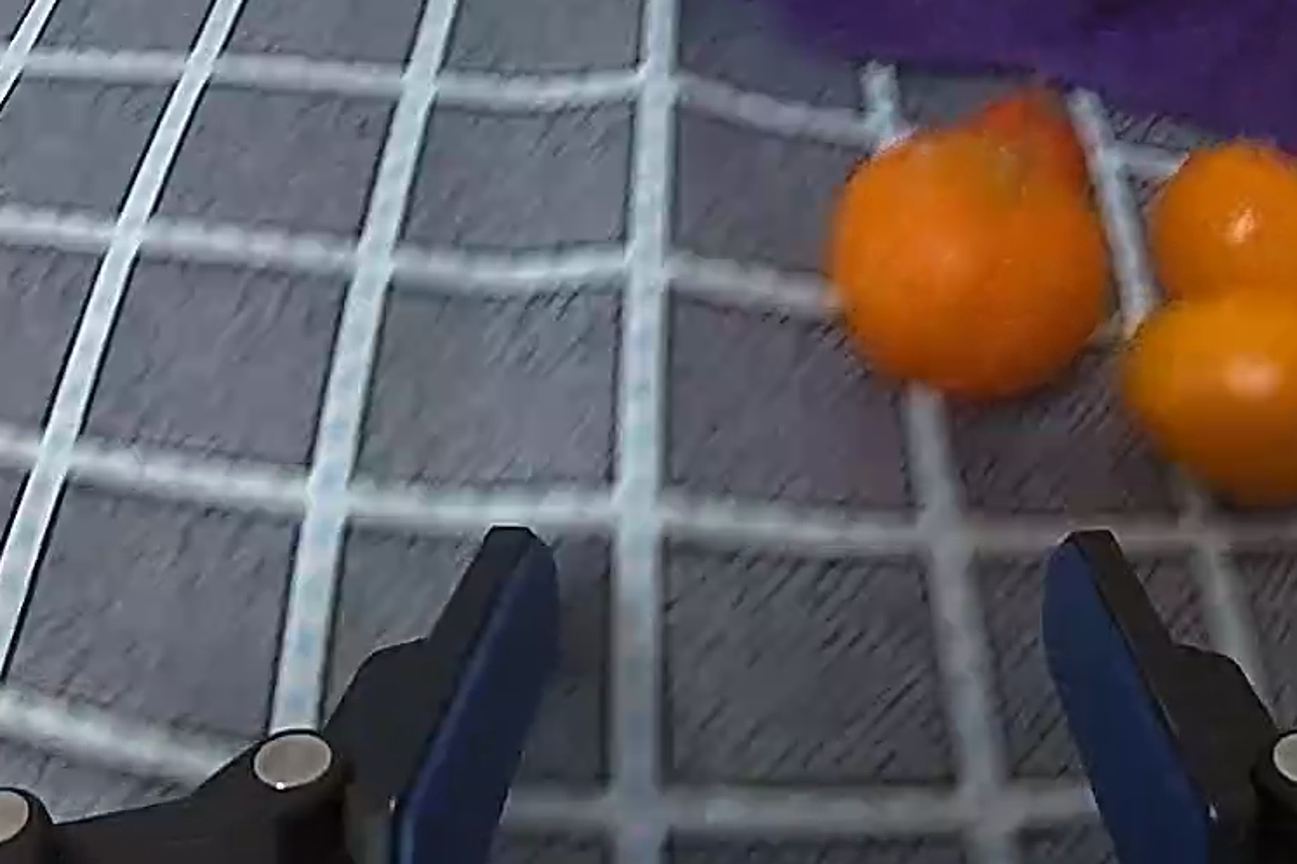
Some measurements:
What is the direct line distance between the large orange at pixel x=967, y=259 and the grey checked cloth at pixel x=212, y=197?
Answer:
~4.6 in
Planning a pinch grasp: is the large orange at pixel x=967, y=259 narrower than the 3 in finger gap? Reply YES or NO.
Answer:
YES
